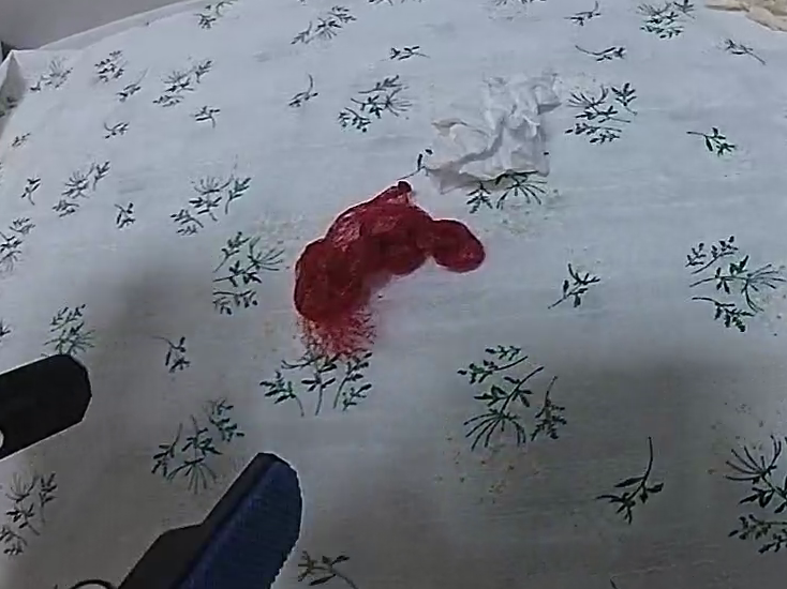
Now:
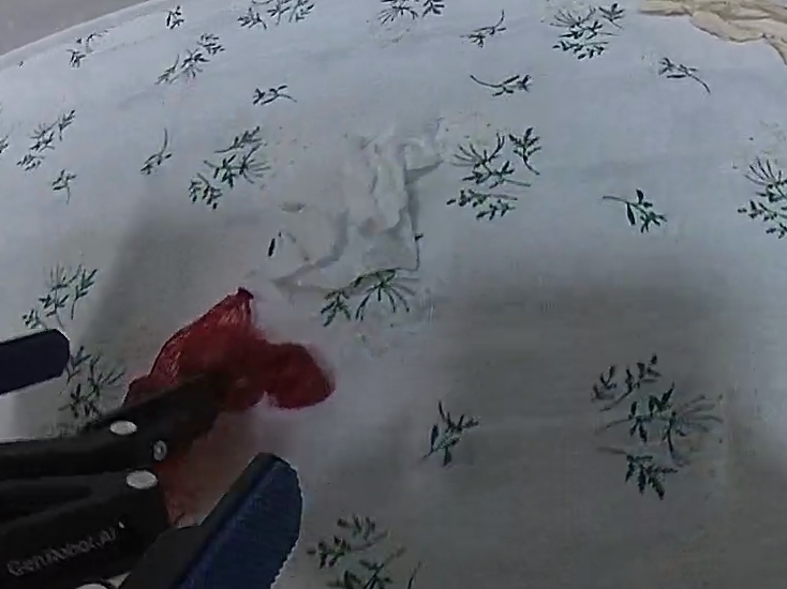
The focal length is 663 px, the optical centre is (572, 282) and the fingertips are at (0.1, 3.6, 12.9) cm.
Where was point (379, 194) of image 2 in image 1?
[511, 122]
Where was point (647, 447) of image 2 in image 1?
[730, 297]
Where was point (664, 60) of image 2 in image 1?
[728, 41]
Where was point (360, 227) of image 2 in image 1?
[513, 129]
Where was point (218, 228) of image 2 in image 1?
[369, 146]
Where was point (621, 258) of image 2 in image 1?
[702, 173]
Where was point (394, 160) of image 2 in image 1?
[528, 94]
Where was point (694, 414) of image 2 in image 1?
[764, 277]
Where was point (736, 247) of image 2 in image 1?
out of view
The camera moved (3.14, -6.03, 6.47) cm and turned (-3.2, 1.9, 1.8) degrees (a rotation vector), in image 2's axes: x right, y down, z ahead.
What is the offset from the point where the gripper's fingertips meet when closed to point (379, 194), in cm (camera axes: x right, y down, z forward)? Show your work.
In image 1: (511, 122)
Lens distortion: small
Without the rotation = (511, 122) rotated by (3.2, -1.9, -1.8) degrees = (482, 84)
Shift in y = 84 - 194 = -110 px
Pixels from centre = 84 - 282 = -198 px
Depth = (focal length × move down - pixels from centre × move ahead) / shift = (663 × (-6.03) - (-198) × 6.47) / (-110) = (-3997.89 - (-1281.06)) / (-110) = -2716.83 / (-110) = 24.7 cm
Right of the camera ≈ -7.5 cm
Down from the camera ≈ -3.4 cm
Offset = (right, down, depth) - fingertips = (-7.5, -3.4, 24.7) - (0.1, 3.6, 12.9) = (-7.6, -7.0, 11.8) cm
Between the fingers? no
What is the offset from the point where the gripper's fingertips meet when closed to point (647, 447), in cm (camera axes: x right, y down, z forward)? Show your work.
In image 1: (730, 297)
Lens distortion: small
Without the rotation = (730, 297) rotated by (3.2, -1.9, -1.8) degrees = (707, 255)
Shift in y = 255 - 447 = -192 px
Pixels from centre = 255 - 282 = -27 px
Depth = (focal length × move down - pixels from centre × move ahead) / shift = (663 × (-6.03) - (-27) × 6.47) / (-192) = (-3997.89 - (-174.69)) / (-192) = -3823.2 / (-192) = 19.9 cm
Right of the camera ≈ 2.3 cm
Down from the camera ≈ 5.1 cm
Offset = (right, down, depth) - fingertips = (2.3, 5.1, 19.9) - (0.1, 3.6, 12.9) = (2.2, 1.5, 7.0) cm
Between the fingers? no
